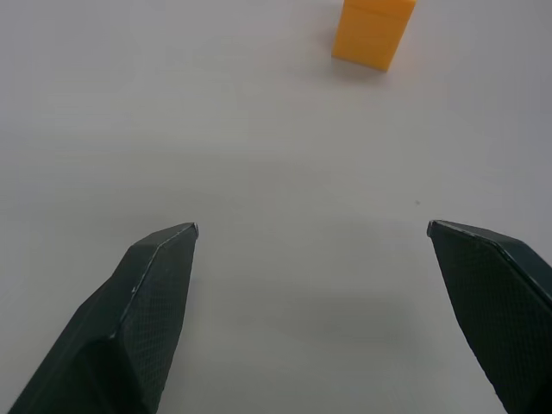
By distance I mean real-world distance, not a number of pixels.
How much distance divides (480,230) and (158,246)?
0.077m

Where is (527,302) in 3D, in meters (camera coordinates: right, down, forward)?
(0.047, 0.018, 0.063)

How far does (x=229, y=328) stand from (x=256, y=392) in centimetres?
1.8

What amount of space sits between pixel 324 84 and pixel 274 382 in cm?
12.1

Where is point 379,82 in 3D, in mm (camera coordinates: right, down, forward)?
(48, -58, 156)

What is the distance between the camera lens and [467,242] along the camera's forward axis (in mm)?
80

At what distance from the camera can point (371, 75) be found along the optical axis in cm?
15.8

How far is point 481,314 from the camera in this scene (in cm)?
7.5

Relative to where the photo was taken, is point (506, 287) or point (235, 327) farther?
point (235, 327)

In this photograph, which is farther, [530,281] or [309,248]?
[309,248]

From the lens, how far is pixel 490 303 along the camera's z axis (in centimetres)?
7.2

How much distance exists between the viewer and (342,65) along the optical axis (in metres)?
0.158

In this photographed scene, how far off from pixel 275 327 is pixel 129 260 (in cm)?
4.5

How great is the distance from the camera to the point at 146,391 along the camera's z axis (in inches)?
2.47

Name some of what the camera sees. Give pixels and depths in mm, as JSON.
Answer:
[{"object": "yellow-orange cube", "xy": [374, 30], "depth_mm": 153}]

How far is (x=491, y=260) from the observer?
0.072 meters

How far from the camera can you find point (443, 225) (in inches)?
3.56
